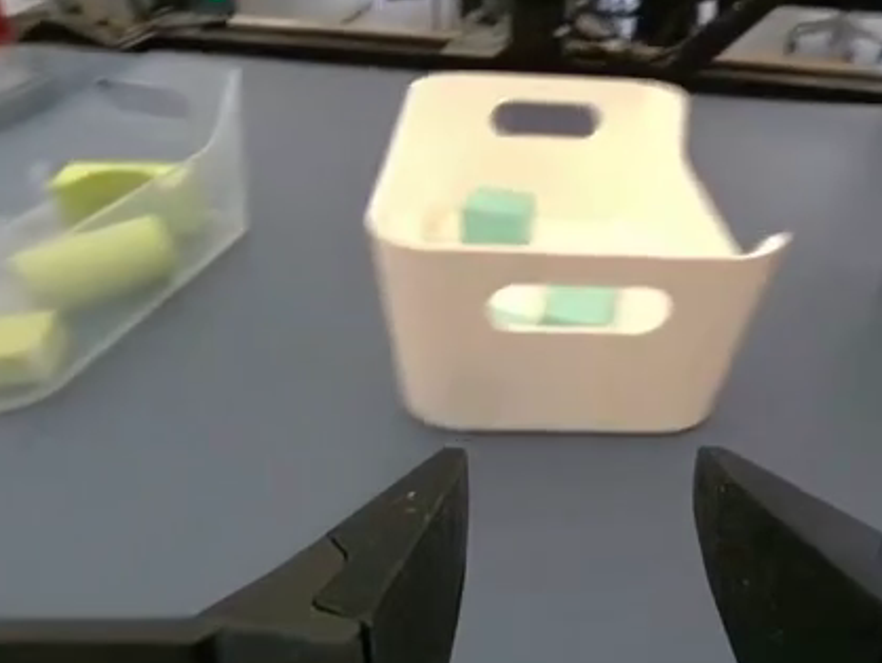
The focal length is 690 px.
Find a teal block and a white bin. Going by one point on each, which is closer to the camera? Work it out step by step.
Teal block: at (496, 210), depth ~ 33.8 cm
White bin: at (627, 229), depth ~ 38.9 cm
Comparison: 33.8 < 38.9
Answer: teal block
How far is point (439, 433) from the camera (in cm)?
25.7
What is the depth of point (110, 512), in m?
0.216
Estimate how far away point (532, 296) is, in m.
0.333
